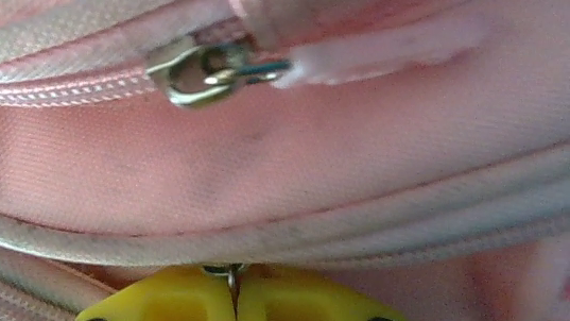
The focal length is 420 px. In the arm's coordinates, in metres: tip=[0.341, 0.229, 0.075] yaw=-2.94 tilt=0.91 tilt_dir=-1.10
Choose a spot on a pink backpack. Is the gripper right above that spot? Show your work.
Pink backpack: at (295, 62)
Where the gripper would land: (238, 273)
Offset right in the image ≈ 0.023 m
Offset up in the image ≈ 0.027 m
Image right, in the arm's axes = (cos(yaw), sin(yaw)) = (cos(-2.94), sin(-2.94)) = (-0.980, -0.200)
Image up, in the arm's axes = (-sin(yaw), cos(yaw)) = (0.200, -0.980)
Move = offset right × image right + offset up × image up = 0.023 × (-0.980, -0.200) + 0.027 × (0.200, -0.980) = (-0.017, -0.031) m
Target = tip + move = (0.341, 0.229) + (-0.017, -0.031) = (0.324, 0.198) m
Distance to move = √((-0.017)² + (-0.031)²) = 0.035 m
Lined up (within 0.02 m)? 0.035 ≥ 0.02, so no
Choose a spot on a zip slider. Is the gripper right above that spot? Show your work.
Zip slider: at (195, 74)
Where the gripper would land: (238, 273)
Offset right in the image ≈ 0.009 m (measured parallel to the ground, though from here the point appears left of the landing spot)
Offset up in the image ≈ 0.025 m
Image right, in the arm's axes = (cos(yaw), sin(yaw)) = (cos(-2.94), sin(-2.94)) = (-0.980, -0.200)
Image up, in the arm's axes = (-sin(yaw), cos(yaw)) = (0.200, -0.980)
Move = offset right × image right + offset up × image up = 0.009 × (-0.980, -0.200) + 0.025 × (0.200, -0.980) = (-0.004, -0.026) m
Target = tip + move = (0.341, 0.229) + (-0.004, -0.026) = (0.337, 0.203) m
Distance to move = √((-0.004)² + (-0.026)²) = 0.026 m
Lined up (within 0.02 m)? 0.026 ≥ 0.02, so no
